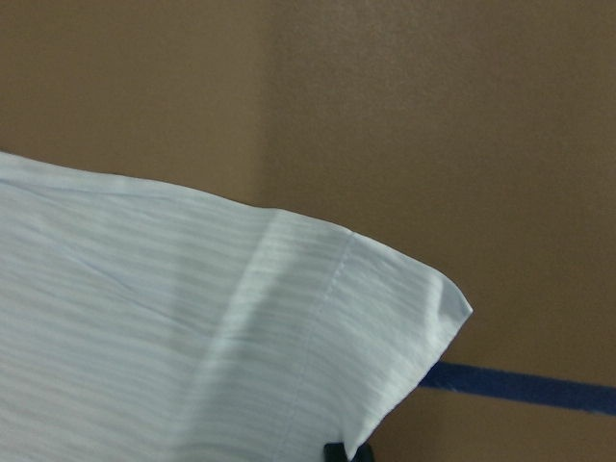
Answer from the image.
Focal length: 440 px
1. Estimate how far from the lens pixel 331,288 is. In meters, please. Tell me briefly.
Somewhere near 0.156 m.
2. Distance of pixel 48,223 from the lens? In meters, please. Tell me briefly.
About 0.161 m.
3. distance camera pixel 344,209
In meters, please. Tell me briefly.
0.157 m or so.
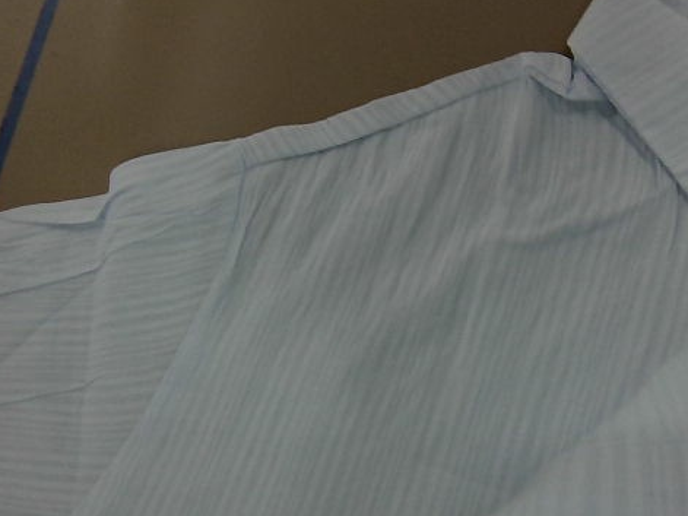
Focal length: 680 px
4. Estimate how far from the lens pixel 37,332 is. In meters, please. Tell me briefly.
Somewhere near 0.331 m.
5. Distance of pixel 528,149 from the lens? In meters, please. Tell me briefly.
About 0.284 m.
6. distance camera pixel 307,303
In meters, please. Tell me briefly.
0.296 m or so.
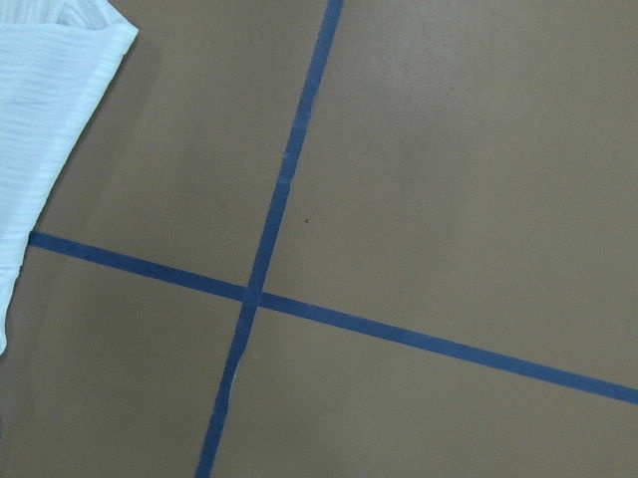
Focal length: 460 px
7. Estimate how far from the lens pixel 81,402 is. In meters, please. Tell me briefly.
Somewhere near 0.293 m.
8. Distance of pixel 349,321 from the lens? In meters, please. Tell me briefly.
About 0.301 m.
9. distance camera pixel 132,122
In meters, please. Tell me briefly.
0.297 m or so.
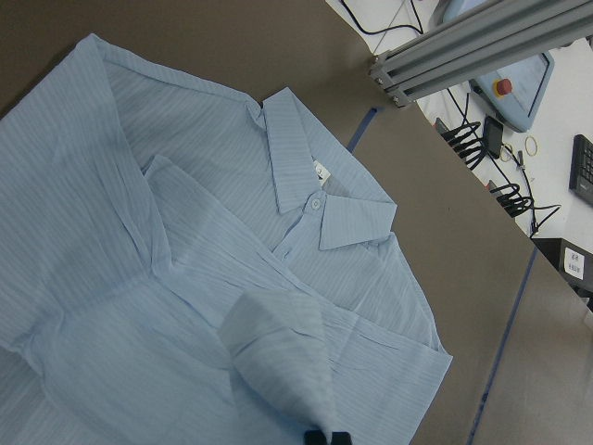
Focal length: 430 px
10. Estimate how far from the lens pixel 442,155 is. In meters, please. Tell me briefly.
Somewhere near 0.609 m.
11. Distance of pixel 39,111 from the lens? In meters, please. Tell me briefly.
About 0.341 m.
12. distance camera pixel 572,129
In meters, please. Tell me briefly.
1.050 m or so.
